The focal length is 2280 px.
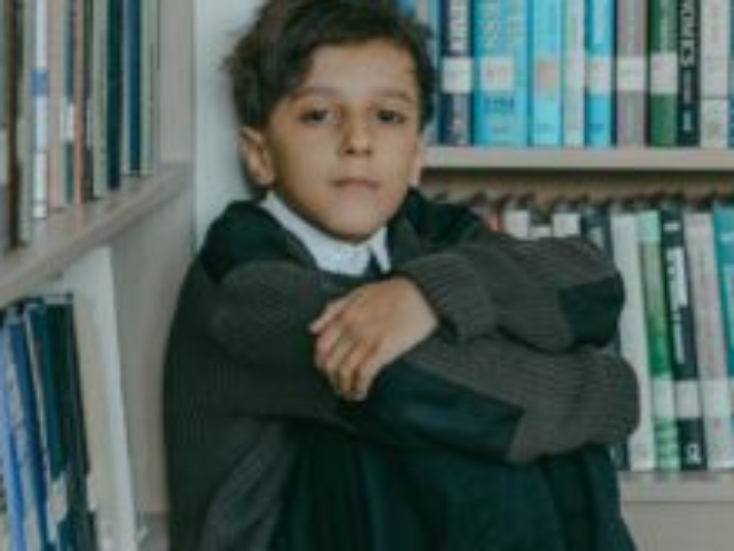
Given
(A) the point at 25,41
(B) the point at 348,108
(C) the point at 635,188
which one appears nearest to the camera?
(A) the point at 25,41

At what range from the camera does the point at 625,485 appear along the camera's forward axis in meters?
2.28

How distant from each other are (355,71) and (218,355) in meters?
0.29

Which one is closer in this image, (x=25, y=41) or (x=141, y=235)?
(x=25, y=41)

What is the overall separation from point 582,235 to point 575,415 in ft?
1.19

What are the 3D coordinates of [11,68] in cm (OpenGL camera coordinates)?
(-26, 15, -172)

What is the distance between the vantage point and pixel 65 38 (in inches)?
74.3

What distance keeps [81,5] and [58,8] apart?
0.07m

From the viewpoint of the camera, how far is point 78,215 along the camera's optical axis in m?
1.90

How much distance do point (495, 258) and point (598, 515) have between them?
0.25m

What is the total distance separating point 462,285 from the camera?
1946mm

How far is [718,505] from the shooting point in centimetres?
228

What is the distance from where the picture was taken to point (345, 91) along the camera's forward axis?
2110 millimetres

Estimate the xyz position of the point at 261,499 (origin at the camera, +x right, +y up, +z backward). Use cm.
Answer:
(-9, -20, -206)

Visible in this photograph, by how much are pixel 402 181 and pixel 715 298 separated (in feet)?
1.28

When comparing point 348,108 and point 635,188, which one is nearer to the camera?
point 348,108

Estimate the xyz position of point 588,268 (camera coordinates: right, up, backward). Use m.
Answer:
(0.20, 0.01, -2.08)

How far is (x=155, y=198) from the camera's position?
6.76 ft

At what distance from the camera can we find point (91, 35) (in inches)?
77.4

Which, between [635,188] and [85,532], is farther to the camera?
[635,188]

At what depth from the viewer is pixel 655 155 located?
230 cm

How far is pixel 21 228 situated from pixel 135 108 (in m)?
0.39

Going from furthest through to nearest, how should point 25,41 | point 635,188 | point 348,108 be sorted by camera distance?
point 635,188 > point 348,108 > point 25,41
